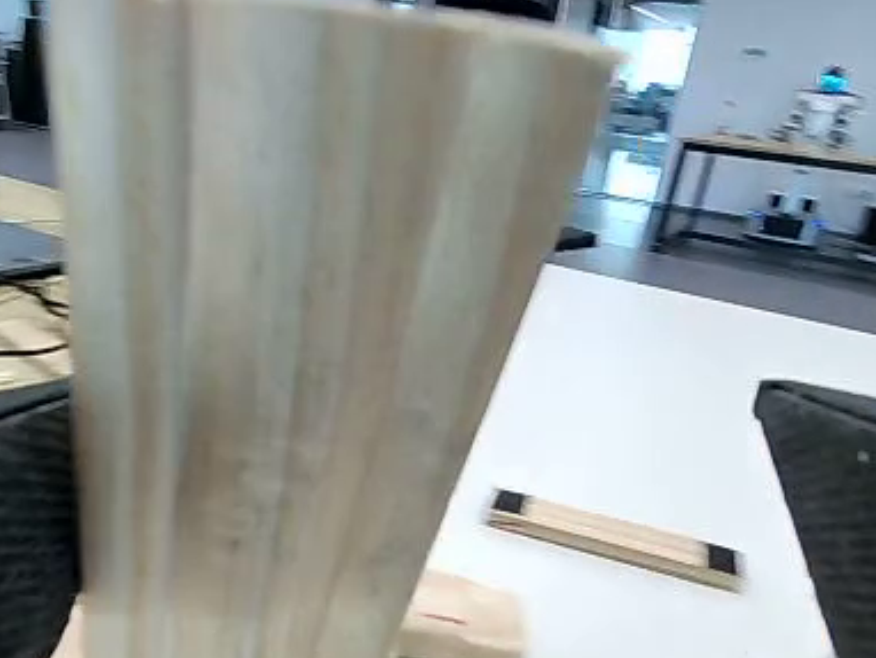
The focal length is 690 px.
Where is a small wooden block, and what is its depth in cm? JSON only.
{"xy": [599, 535], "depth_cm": 38.9}
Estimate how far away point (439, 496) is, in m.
0.07
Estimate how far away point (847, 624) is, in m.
0.07
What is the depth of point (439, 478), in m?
0.07
